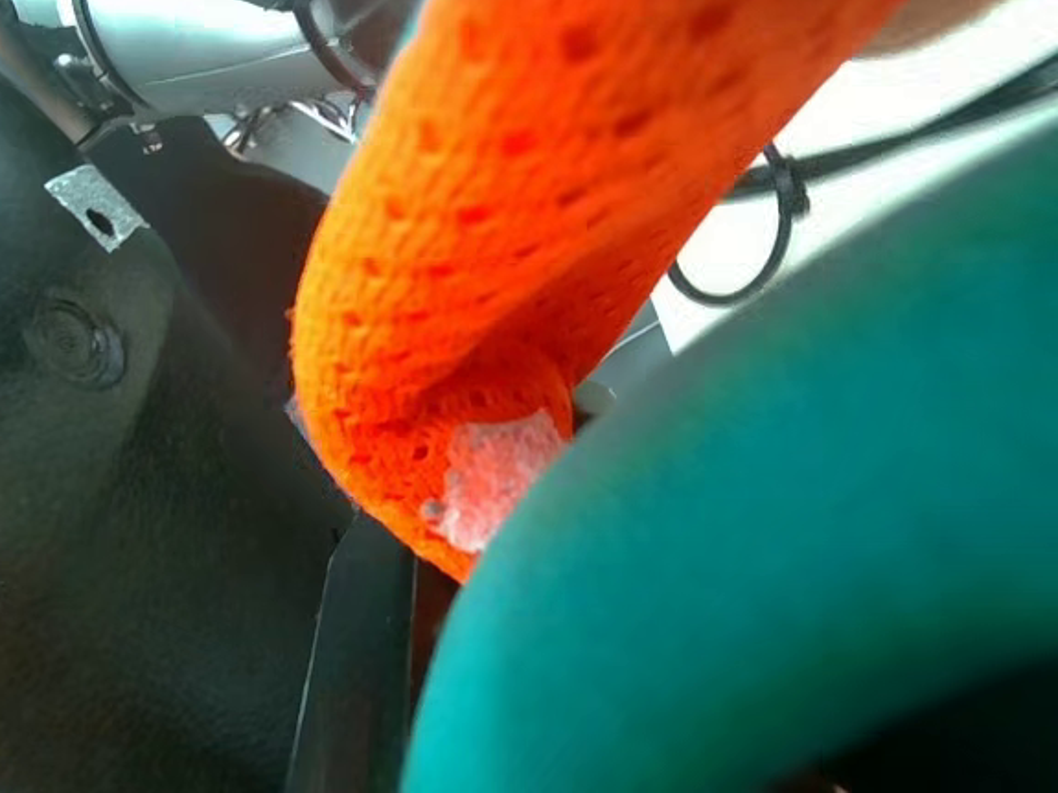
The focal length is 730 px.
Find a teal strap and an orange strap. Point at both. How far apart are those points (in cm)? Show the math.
Teal strap: at (797, 545), depth ≈ 5.7 cm
Orange strap: at (606, 61), depth ≈ 6.1 cm
Offset in the image plane ≈ 4.2 cm
Depth offset = 6.1 - 5.7 = 0.4 cm
Distance = √(offset in the image plane² + depth offset²) = √(4.2² + 0.4²) = 4.2 cm
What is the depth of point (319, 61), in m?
0.210
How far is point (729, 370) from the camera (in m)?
0.063
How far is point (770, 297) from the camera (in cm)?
6.6
